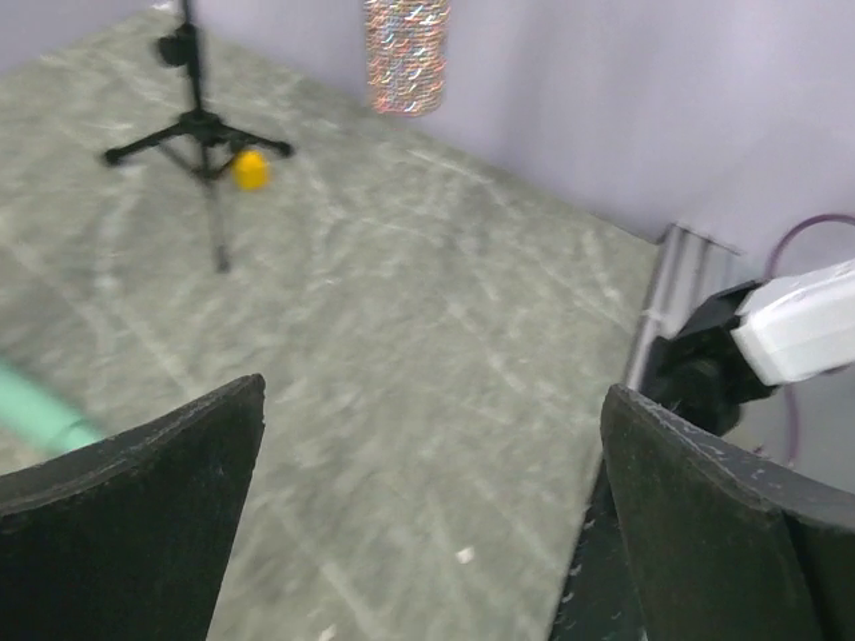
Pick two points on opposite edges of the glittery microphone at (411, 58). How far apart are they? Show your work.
Real size ≈ 3.6 cm
Edge pixels: (368, 58), (444, 58)
Apparent size = 444 - 368 = 76 px
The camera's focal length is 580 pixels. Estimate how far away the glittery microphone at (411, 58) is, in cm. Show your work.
Distance = focal length × real size / apparent size = 580 × 3.6 / 76 = 27.5 cm
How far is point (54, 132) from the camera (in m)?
0.561
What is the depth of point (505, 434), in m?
0.480
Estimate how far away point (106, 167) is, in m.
0.550
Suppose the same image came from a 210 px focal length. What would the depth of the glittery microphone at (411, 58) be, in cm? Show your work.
Distance = focal length × real size / apparent size = 210 × 3.6 / 76 = 9.9 cm
